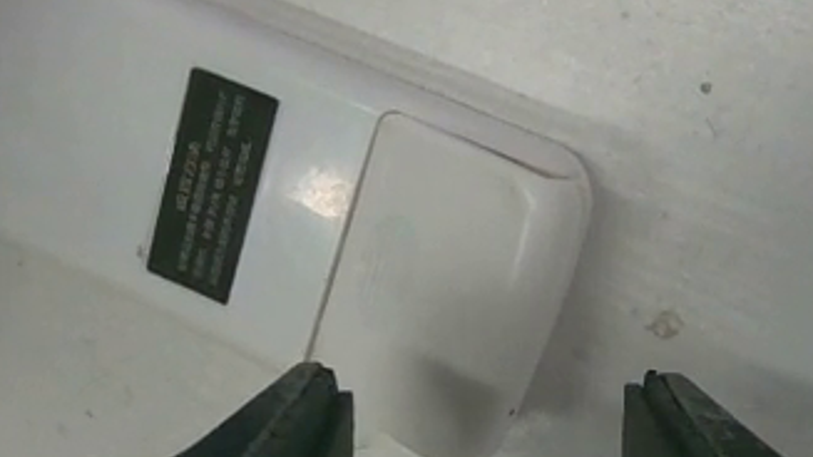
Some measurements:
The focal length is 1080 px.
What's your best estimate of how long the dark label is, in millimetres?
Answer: 36 mm.
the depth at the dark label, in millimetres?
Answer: 179 mm.
